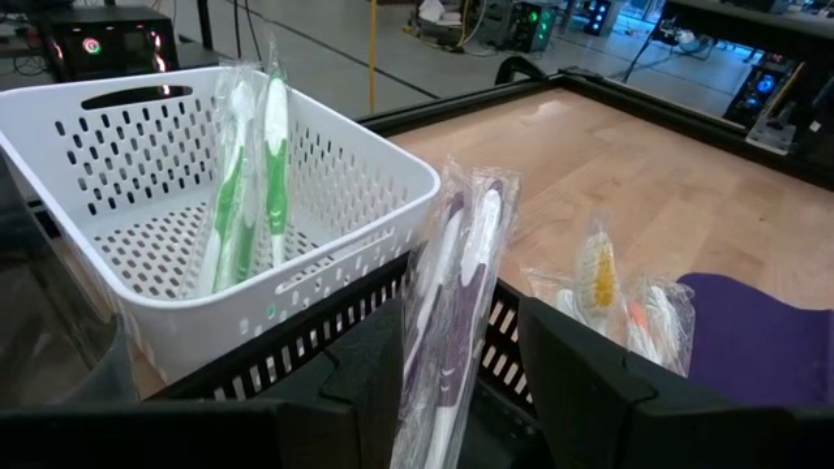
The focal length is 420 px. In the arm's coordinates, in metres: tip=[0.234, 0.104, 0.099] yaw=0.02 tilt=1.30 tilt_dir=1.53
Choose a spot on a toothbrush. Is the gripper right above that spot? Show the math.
Toothbrush: at (482, 245)
Going straight down, the gripper lands at: (421, 423)
Offset right in the image ≈ 0.023 m
Offset up in the image ≈ 0.073 m
Image right, in the arm's axes = (cos(yaw), sin(yaw)) = (cos(0.02), sin(0.02)) = (1.000, 0.020)
Image up, in the arm's axes = (-sin(yaw), cos(yaw)) = (-0.020, 1.000)
Move = offset right · image right + offset up · image up = 0.023 · (1.000, 0.020) + 0.073 · (-0.020, 1.000) = (0.022, 0.073) m
New position = tip + move = (0.234, 0.104) + (0.022, 0.073) = (0.256, 0.177) m
Length of the move = √(0.022² + 0.073²) = 0.076 m
Lined up (within 0.02 m)? 0.076 ≥ 0.02, so no
